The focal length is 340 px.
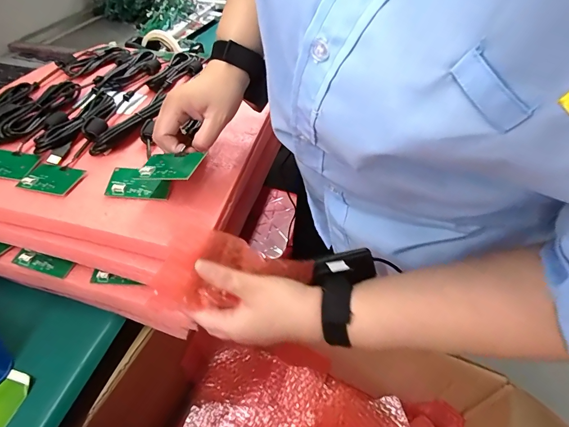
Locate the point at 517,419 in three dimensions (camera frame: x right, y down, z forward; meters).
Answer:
(0.256, 0.227, 0.396)

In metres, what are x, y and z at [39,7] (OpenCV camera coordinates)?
(-0.774, -0.648, 1.011)

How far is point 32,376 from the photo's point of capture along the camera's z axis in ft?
1.149

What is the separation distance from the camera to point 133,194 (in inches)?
14.63

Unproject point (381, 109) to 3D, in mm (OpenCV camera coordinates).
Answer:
(50, -55, 183)

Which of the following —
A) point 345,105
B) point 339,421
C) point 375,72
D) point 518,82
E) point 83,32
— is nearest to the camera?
point 518,82

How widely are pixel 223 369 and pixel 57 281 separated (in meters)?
0.353

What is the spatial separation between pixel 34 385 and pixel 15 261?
5.63 inches

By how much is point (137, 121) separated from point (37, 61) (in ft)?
2.262

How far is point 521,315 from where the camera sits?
25.7 centimetres

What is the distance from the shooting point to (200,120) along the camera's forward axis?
372mm

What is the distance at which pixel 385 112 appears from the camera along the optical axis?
18.2 cm

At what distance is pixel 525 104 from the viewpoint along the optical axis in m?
0.142

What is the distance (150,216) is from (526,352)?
1.146ft

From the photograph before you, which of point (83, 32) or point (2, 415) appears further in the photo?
point (83, 32)

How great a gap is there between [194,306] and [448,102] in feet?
0.900

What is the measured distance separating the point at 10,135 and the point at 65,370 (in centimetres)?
30.7

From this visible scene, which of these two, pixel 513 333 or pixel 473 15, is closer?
pixel 473 15

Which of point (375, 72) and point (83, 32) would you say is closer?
point (375, 72)

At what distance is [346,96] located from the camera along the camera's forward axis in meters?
0.197

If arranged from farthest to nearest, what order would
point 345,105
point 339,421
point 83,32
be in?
point 83,32 → point 339,421 → point 345,105

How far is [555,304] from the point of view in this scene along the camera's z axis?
24.5 centimetres

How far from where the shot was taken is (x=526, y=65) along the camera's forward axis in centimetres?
13.8
